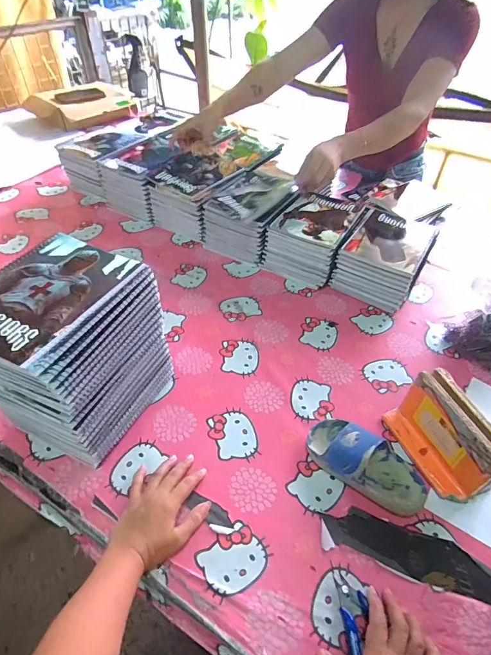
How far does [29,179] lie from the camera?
117.0cm

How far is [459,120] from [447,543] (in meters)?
1.941

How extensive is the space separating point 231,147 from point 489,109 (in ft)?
4.059

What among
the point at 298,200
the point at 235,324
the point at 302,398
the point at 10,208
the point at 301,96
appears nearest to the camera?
the point at 302,398

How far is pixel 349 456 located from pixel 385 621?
185mm

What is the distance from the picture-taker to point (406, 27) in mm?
1073

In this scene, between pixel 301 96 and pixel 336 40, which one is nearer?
pixel 336 40

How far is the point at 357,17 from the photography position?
3.467 ft

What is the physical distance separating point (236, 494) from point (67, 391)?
0.264 metres

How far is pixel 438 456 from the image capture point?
1.791 ft

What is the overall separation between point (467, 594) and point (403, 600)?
0.084m

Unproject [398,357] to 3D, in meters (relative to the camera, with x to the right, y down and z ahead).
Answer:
(0.295, 0.058, 0.715)

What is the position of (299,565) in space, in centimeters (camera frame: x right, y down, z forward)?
(6.8, 29.9, 46.5)

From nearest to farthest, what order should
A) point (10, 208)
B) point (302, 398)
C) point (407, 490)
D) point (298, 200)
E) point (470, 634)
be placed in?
point (470, 634) → point (407, 490) → point (302, 398) → point (298, 200) → point (10, 208)

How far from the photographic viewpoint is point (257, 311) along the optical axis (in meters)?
0.795

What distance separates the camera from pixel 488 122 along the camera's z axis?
1642 millimetres

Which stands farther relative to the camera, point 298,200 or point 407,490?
point 298,200

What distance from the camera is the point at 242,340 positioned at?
0.741 metres

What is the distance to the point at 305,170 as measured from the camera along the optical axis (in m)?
0.840

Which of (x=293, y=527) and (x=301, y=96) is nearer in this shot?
(x=293, y=527)

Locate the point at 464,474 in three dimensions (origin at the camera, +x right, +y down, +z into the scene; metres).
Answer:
(0.304, 0.203, 0.505)

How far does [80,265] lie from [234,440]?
33.4cm

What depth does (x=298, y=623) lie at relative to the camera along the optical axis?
42.4 cm
